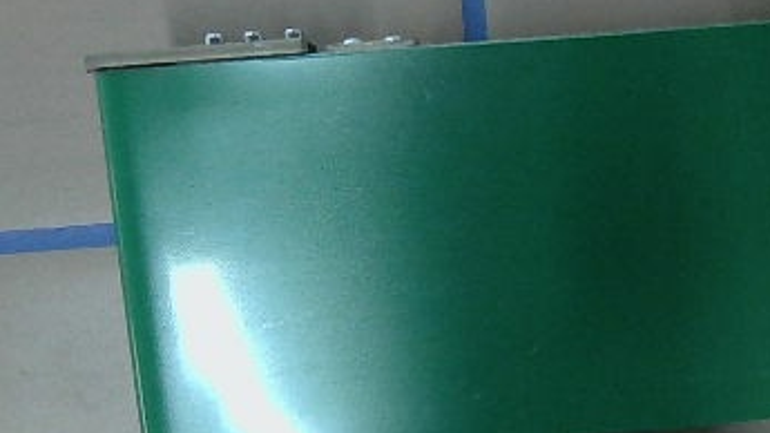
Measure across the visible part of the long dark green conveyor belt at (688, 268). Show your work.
Physical span: about 14.6 cm
Edge pixels: (672, 32), (699, 424)
Apparent span = sqrt((699 - 672)^2 + (424 - 32)^2) = 393 px
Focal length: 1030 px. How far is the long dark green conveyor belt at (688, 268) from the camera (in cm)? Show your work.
Distance from the camera = focal length * physical span / apparent span = 1030 * 14.6 / 393 = 38.3 cm
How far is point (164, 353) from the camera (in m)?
0.38
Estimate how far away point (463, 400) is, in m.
0.39
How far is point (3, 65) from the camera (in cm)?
43.7
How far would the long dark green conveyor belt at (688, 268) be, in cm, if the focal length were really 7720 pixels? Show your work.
Distance from the camera = focal length * physical span / apparent span = 7720 * 14.6 / 393 = 286.8 cm
